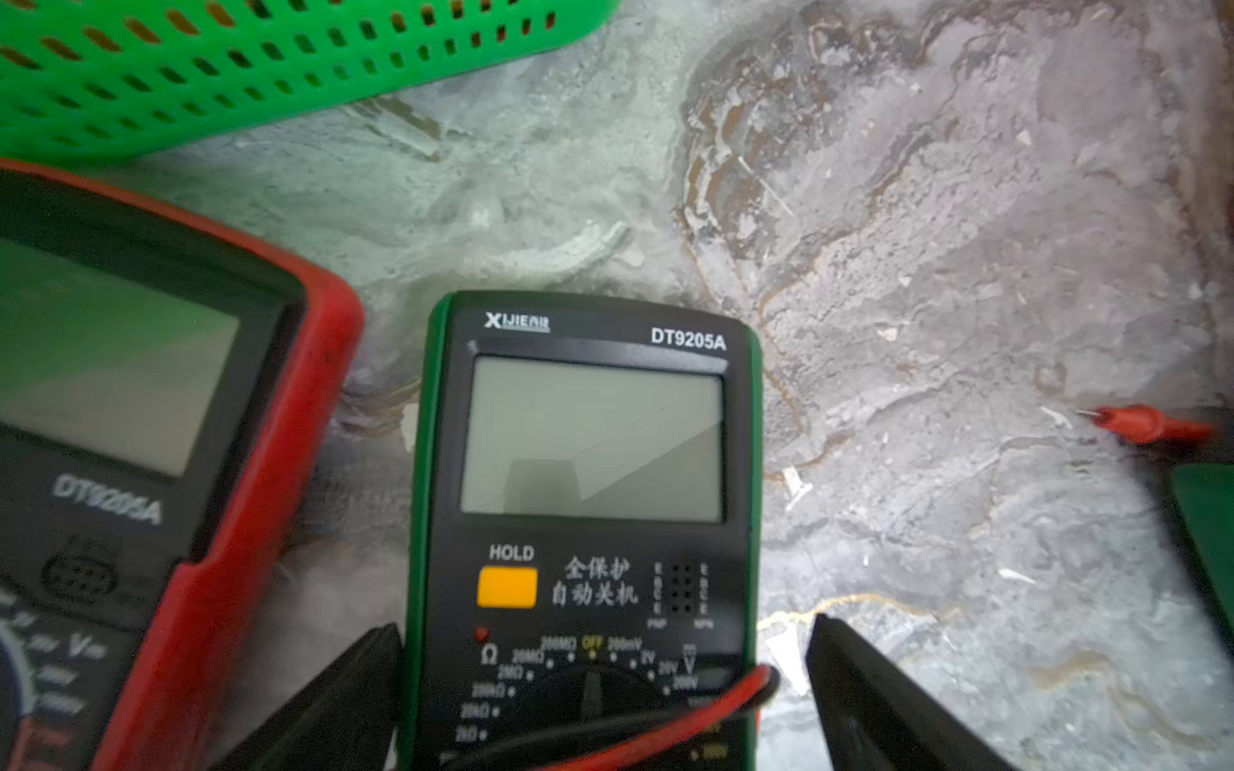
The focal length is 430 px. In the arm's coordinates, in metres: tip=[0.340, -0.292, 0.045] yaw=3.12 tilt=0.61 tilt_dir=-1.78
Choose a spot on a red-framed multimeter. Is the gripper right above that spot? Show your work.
Red-framed multimeter: pixel (177, 338)
Going straight down, the gripper lands at: (607, 638)
Error right in the picture: about -0.093 m
Error up in the picture: about 0.062 m
Picture right, in the arm's axes = (cos(yaw), sin(yaw)) = (cos(3.12), sin(3.12)) = (-1.000, 0.022)
Picture up, in the arm's axes = (-sin(yaw), cos(yaw)) = (-0.022, -1.000)
Move = error right * picture right + error up * picture up = -0.093 * (-1.000, 0.022) + 0.062 * (-0.022, -1.000) = (0.092, -0.064) m
Goal = tip + move = (0.340, -0.292) + (0.092, -0.064) = (0.432, -0.356) m
Distance to move = sqrt(0.092^2 + (-0.064)^2) = 0.112 m
Lined up (within 0.02 m)? 0.112 >= 0.02, so no
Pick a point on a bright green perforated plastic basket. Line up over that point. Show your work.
Bright green perforated plastic basket: pixel (126, 78)
Going straight down, the gripper lands at: (607, 638)
Error right in the picture: about -0.107 m
Error up in the picture: about 0.116 m
Picture right, in the arm's axes = (cos(yaw), sin(yaw)) = (cos(3.12), sin(3.12)) = (-1.000, 0.022)
Picture up, in the arm's axes = (-sin(yaw), cos(yaw)) = (-0.022, -1.000)
Move = error right * picture right + error up * picture up = -0.107 * (-1.000, 0.022) + 0.116 * (-0.022, -1.000) = (0.104, -0.118) m
Goal = tip + move = (0.340, -0.292) + (0.104, -0.118) = (0.444, -0.410) m
Distance to move = sqrt(0.104^2 + (-0.118)^2) = 0.157 m
Lined up before moving (within 0.02 m)? 0.157 >= 0.02, so no
